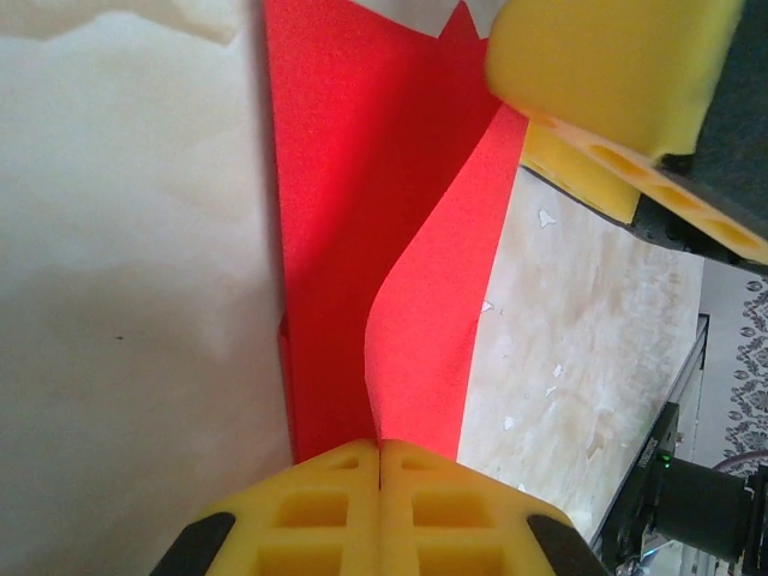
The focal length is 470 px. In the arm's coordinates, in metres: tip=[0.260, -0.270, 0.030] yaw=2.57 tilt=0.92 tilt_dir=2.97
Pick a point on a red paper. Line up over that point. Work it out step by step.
Red paper: at (385, 107)
Going straight down, the gripper lands at: (322, 439)
Gap right in the picture ~ 0.014 m
Gap up in the picture ~ 0.072 m
Picture right, in the arm's axes = (cos(yaw), sin(yaw)) = (cos(2.57), sin(2.57)) = (-0.841, 0.541)
Picture up, in the arm's axes = (-sin(yaw), cos(yaw)) = (-0.541, -0.841)
Move = gap right * picture right + gap up * picture up = 0.014 * (-0.841, 0.541) + 0.072 * (-0.541, -0.841) = (-0.051, -0.053) m
Goal = tip + move = (0.260, -0.270) + (-0.051, -0.053) = (0.209, -0.323) m
Length of the move = sqrt((-0.051)**2 + (-0.053)**2) = 0.074 m
Already lined up (within 0.02 m)? 0.074 >= 0.02, so no
